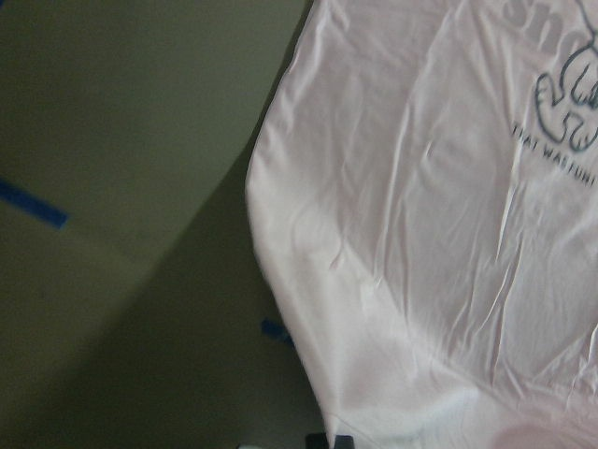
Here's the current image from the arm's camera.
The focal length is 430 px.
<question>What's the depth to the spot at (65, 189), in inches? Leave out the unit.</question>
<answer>10.7</answer>
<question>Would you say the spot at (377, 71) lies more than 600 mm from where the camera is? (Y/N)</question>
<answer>N</answer>
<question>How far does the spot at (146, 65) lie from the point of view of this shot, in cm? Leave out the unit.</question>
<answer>28.2</answer>
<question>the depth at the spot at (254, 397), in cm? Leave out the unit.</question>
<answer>32.1</answer>
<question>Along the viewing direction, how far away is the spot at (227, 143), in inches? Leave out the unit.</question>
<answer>11.9</answer>
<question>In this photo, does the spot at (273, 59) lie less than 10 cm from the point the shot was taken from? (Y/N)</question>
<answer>N</answer>
